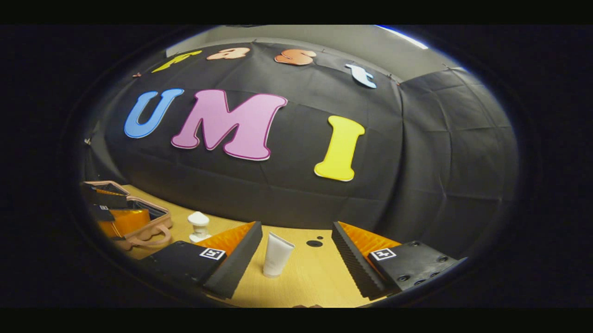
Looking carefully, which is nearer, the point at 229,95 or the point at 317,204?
the point at 229,95

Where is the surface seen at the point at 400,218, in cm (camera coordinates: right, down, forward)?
(55.3, 24.7, 54.6)

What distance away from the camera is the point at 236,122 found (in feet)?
1.31

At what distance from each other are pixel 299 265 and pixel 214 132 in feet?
1.81

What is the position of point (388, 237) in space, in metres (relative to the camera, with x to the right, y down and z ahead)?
(0.508, 0.374, 0.570)

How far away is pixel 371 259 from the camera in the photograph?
0.206 feet

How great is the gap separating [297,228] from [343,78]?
81.5 centimetres

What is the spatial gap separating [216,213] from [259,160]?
319 millimetres

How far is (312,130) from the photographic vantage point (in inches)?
18.39

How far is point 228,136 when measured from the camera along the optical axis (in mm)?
406

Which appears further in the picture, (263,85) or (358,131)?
(358,131)

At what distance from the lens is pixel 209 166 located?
0.42 metres

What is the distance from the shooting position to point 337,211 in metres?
0.58

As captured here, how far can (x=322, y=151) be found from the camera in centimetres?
49.2

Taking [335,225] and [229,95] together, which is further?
[229,95]

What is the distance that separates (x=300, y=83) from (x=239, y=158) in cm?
40.0

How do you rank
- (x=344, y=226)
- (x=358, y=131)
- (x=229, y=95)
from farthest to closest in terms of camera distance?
(x=358, y=131), (x=229, y=95), (x=344, y=226)

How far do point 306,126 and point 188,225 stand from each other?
0.62 meters

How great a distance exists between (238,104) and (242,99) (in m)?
0.03

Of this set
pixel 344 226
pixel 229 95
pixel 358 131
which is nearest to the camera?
pixel 344 226

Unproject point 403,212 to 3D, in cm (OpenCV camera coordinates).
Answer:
(56.2, 21.2, 54.3)

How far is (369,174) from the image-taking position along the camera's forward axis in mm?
558

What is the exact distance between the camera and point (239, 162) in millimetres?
440
